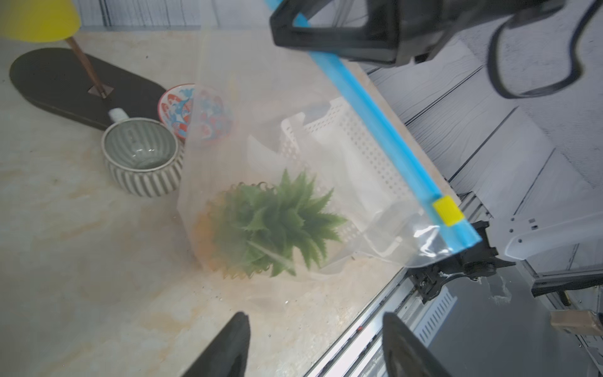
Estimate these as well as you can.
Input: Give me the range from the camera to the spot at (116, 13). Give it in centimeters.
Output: 41.3 centimeters.
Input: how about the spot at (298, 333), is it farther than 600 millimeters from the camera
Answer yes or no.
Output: No.
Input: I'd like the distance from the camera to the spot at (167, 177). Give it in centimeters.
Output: 30.9 centimeters.
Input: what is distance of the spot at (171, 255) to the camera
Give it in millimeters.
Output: 310 millimeters.
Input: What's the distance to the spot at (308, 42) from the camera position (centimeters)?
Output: 12.6 centimeters.
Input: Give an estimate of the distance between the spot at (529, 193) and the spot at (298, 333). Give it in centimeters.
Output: 80.8 centimeters.
